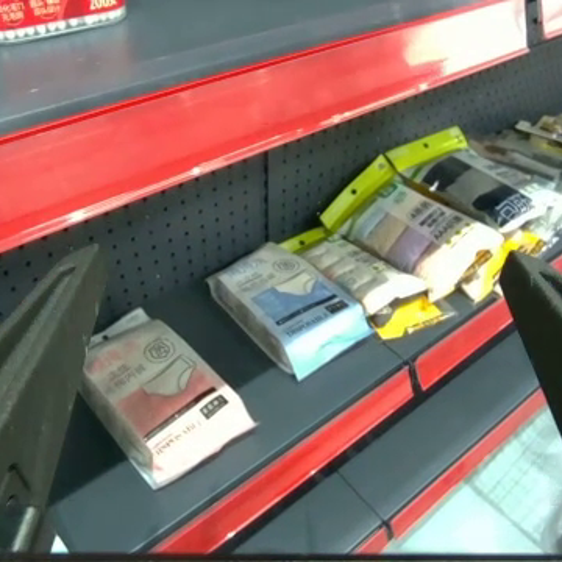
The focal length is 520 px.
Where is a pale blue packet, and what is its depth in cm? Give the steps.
Location: (294, 311)
Endpoints: (255, 341), (321, 274)
Apparent size = √((321 - 255)² + (341 - 274)²) = 94 px
True size ≈ 12.8 cm
Depth = focal length × true size / apparent size = 520 × 12.8 / 94 = 70.8 cm
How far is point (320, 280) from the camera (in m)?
0.698
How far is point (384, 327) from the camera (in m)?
0.679
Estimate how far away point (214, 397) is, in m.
0.568
